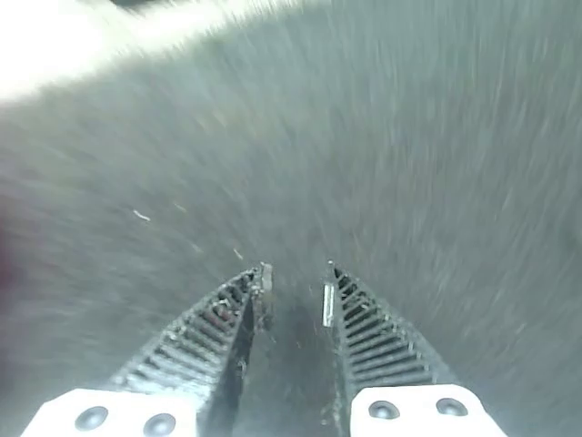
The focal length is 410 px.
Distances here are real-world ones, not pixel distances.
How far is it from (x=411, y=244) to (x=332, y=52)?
0.247 feet

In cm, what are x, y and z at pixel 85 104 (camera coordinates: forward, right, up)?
(14.3, -6.9, 3.7)

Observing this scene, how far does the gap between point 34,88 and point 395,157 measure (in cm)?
12.8

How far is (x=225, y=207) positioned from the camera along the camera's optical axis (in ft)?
0.48

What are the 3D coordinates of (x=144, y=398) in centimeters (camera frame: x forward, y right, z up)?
(7.6, -2.6, -3.4)

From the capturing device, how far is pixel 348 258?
150mm

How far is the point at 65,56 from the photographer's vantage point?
0.14 metres

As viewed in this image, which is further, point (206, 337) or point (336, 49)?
point (336, 49)

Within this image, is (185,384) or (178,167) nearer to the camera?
(185,384)

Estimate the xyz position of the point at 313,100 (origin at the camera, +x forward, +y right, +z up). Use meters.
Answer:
(0.149, 0.009, 0.041)

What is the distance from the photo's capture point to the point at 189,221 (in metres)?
0.15

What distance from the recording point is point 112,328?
0.474ft

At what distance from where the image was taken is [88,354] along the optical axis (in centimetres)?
14.4

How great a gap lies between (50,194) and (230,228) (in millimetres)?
62

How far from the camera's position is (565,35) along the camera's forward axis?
0.15m

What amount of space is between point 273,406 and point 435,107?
0.12 m

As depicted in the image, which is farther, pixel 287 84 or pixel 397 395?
pixel 287 84

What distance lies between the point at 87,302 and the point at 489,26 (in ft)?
0.57

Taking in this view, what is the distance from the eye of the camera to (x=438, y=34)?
0.499 feet

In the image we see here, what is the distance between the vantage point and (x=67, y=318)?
0.14m

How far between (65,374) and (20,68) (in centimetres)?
10.5
